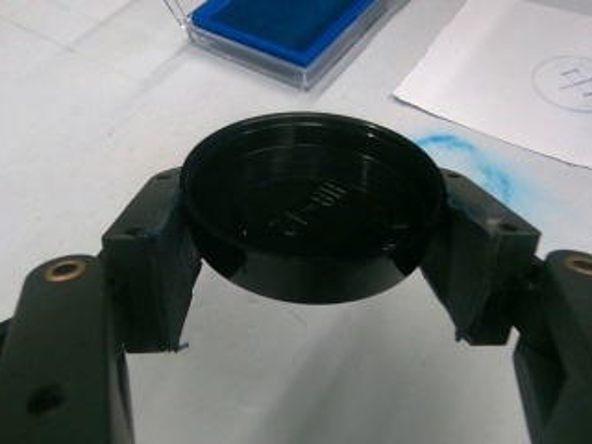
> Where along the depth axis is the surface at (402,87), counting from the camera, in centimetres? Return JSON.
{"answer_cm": 20.1}
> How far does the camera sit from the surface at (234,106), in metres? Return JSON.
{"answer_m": 0.206}
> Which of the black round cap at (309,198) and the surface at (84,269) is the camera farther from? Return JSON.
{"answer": "black round cap at (309,198)"}
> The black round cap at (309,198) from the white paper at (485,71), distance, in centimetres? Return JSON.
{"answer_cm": 16.0}
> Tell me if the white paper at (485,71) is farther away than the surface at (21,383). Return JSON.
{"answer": true}
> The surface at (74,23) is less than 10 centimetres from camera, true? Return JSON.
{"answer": false}
